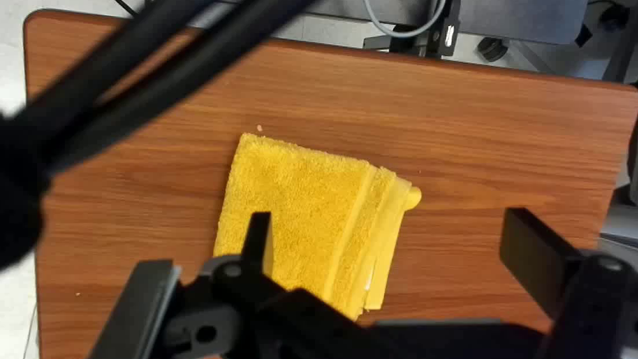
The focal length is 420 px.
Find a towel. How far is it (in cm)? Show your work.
Position in the image: (303, 211)
Edge pixels: (225, 190), (393, 252)
Size in pixels = sqrt((393 - 225)^2 + (252 - 190)^2) = 179 px
Real size: about 18.0 cm
Depth = focal length * real size / size in pixels = 420 * 18.0 / 179 = 42.2 cm
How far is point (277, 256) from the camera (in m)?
0.415
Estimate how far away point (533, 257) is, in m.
0.139
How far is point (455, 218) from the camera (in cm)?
46.2
